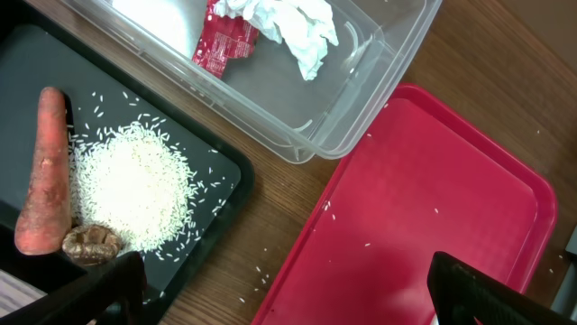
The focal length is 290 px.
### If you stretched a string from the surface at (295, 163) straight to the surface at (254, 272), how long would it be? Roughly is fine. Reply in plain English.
Between the surface at (295, 163) and the surface at (254, 272), the distance is 124 mm.

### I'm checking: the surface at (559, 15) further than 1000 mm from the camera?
no

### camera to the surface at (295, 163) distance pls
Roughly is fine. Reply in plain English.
The distance between the lens and the surface at (295, 163) is 322 mm.

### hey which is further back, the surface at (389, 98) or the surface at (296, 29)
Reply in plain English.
In this photo, of the surface at (389, 98) and the surface at (296, 29), the more distant one is the surface at (389, 98).

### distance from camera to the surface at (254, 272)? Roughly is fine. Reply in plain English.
The surface at (254, 272) appears at a camera distance of 313 mm.

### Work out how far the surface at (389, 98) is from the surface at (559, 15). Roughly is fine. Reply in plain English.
The direct distance between the surface at (389, 98) and the surface at (559, 15) works out to 295 mm.

